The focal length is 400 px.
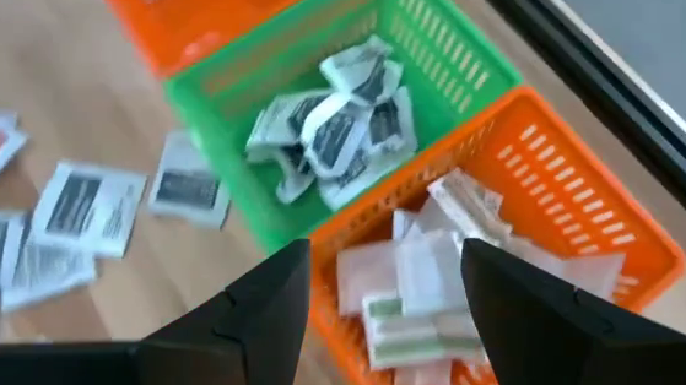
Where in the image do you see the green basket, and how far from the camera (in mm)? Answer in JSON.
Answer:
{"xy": [447, 44], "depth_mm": 223}

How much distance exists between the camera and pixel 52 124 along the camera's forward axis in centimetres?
26.3

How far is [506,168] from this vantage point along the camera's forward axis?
0.768 feet

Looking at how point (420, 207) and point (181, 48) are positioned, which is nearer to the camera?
point (420, 207)

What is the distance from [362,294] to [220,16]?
0.211 meters

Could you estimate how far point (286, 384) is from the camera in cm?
8.3

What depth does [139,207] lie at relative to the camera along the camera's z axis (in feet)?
0.810

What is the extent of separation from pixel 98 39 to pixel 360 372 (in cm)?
27.6

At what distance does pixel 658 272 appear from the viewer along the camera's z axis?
17.6 centimetres

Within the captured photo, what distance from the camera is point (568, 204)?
0.210 metres

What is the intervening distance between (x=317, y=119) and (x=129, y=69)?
146 millimetres

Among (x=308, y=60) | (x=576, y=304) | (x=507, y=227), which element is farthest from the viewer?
(x=308, y=60)

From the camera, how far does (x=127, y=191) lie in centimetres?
24.8

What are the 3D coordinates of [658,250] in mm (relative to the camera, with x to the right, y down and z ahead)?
(145, 27, 178)

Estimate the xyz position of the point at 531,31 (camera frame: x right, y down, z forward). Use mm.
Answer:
(124, -106, 255)

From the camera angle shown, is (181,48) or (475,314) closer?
(475,314)

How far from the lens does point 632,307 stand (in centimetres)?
17.0

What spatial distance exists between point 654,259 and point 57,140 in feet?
1.132

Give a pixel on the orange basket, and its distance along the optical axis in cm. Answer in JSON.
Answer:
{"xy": [593, 229], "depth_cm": 20.5}
